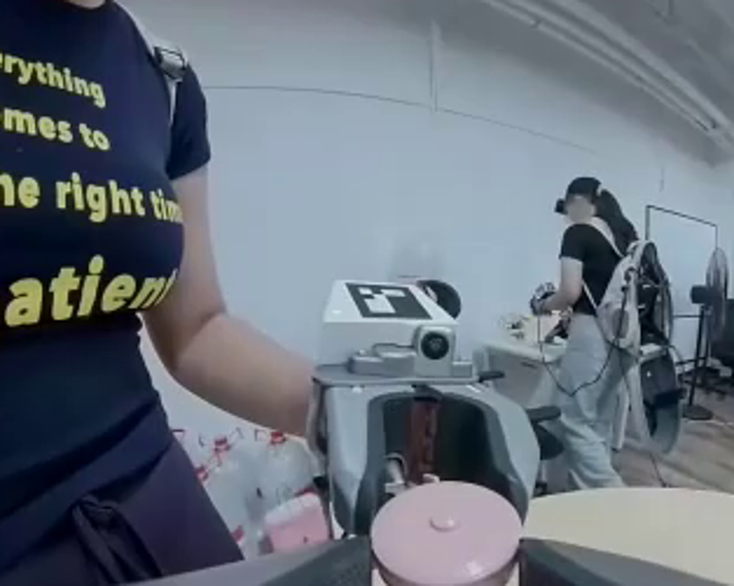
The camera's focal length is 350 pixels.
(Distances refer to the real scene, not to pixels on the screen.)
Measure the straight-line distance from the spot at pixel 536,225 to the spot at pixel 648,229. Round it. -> 0.9 meters
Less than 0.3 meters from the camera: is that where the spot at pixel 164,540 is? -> yes
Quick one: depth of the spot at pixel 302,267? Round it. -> 1.8 meters
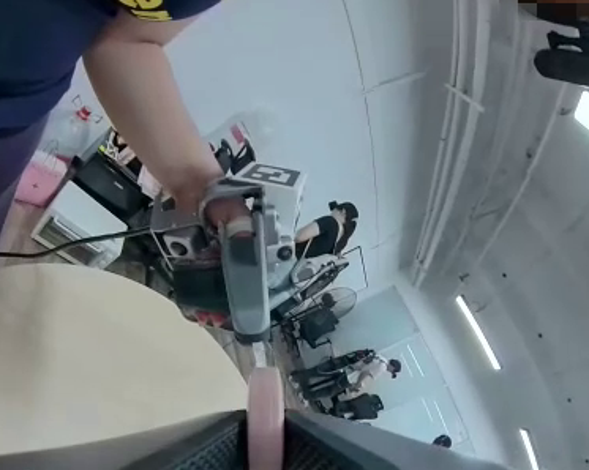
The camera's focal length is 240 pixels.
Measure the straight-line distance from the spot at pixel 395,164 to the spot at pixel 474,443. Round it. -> 4.6 meters
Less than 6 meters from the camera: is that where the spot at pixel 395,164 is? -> yes
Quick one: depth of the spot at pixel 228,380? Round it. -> 0.6 meters
